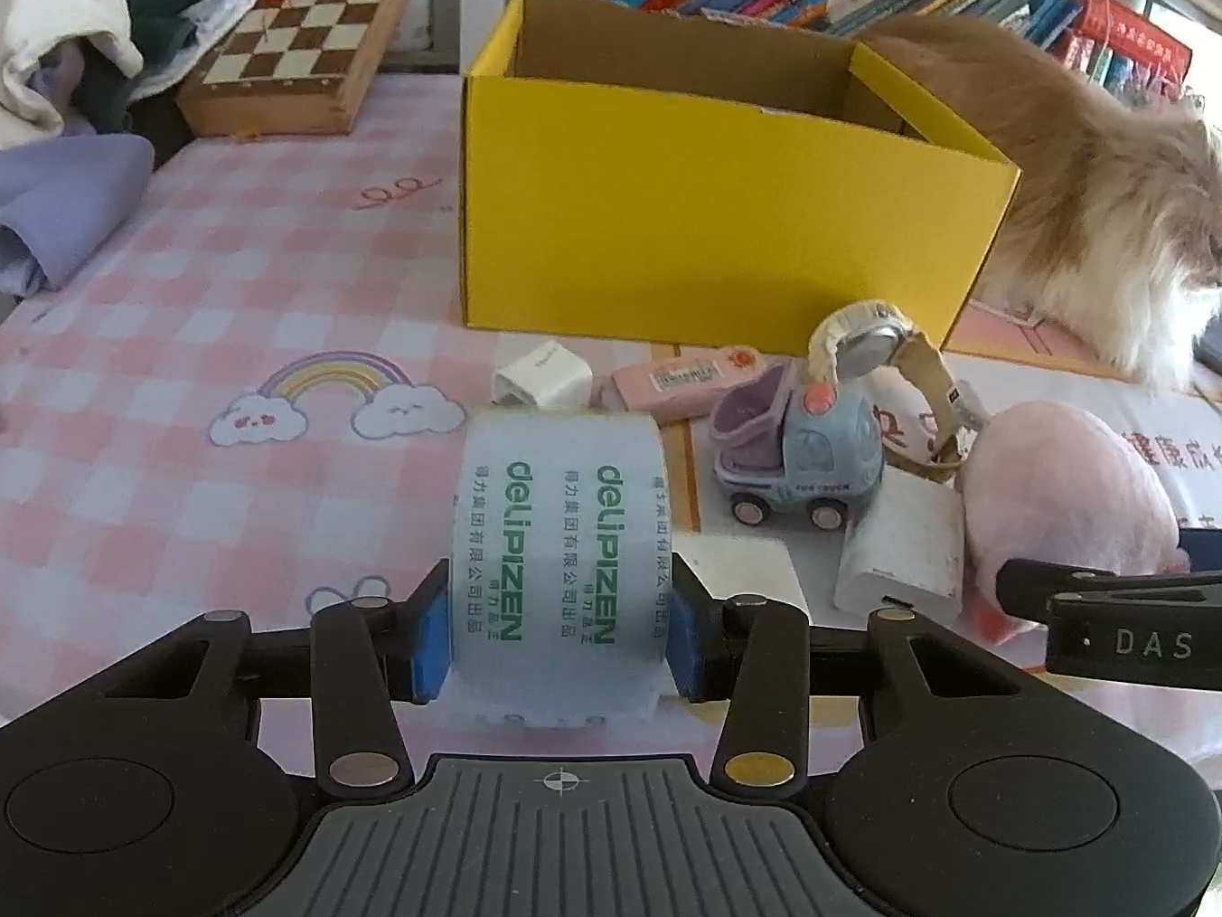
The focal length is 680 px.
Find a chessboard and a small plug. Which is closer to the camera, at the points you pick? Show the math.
Chessboard: pixel (307, 29), depth ≈ 44.7 cm
Small plug: pixel (539, 373), depth ≈ 24.7 cm
Compare the depths: 24.7 < 44.7
Closer to the camera: small plug
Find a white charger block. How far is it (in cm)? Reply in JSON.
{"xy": [897, 554], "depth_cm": 20.1}
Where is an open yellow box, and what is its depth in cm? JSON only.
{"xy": [706, 220], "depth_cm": 26.9}
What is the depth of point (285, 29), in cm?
44.7
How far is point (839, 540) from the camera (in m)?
0.231
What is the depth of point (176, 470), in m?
0.231
